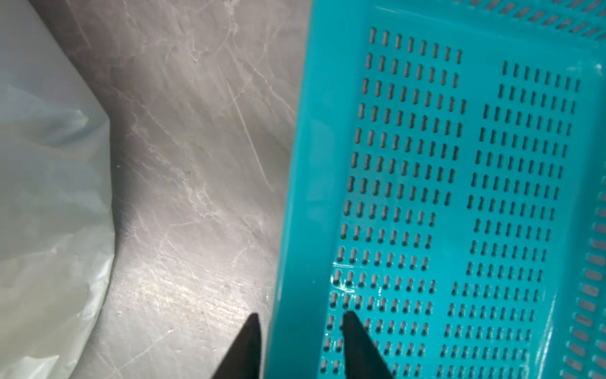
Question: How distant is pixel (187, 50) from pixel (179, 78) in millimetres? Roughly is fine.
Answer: 16

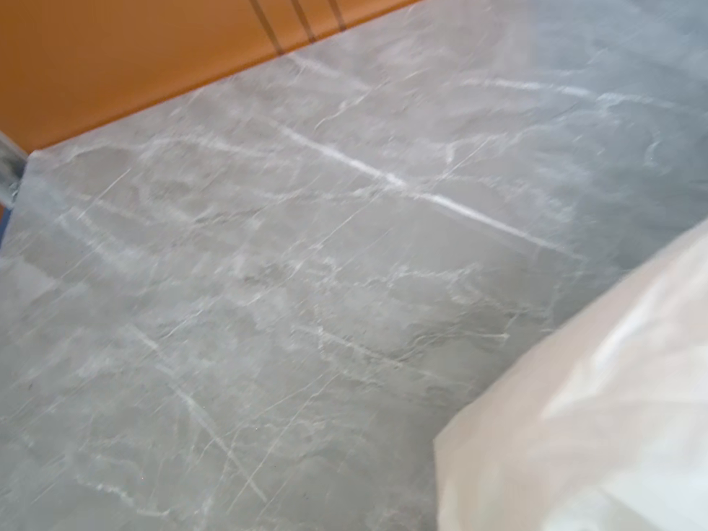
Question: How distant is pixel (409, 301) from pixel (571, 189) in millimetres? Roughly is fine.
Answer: 135

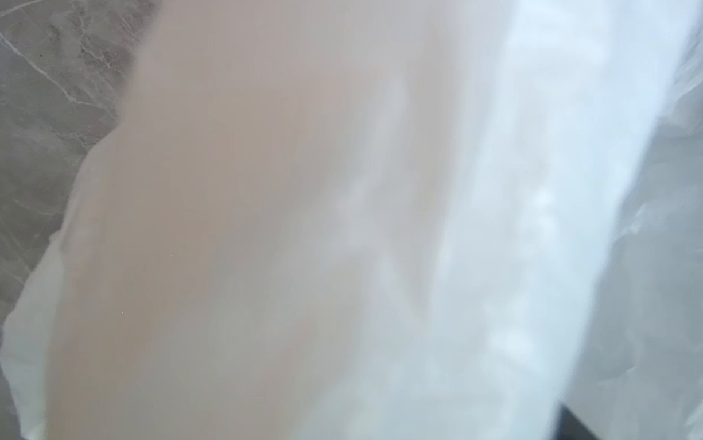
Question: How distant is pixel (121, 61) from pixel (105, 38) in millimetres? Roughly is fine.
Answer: 21

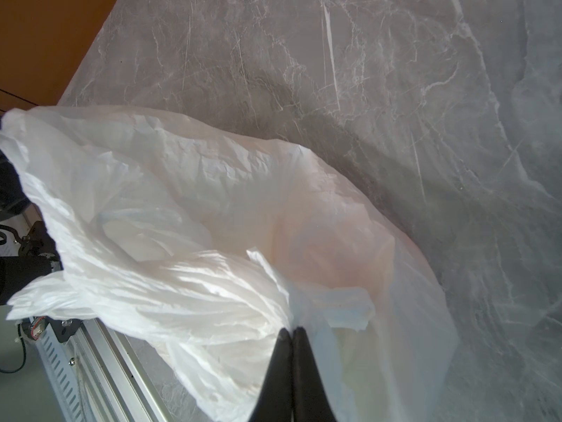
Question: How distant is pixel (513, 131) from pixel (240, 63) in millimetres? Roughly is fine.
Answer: 317

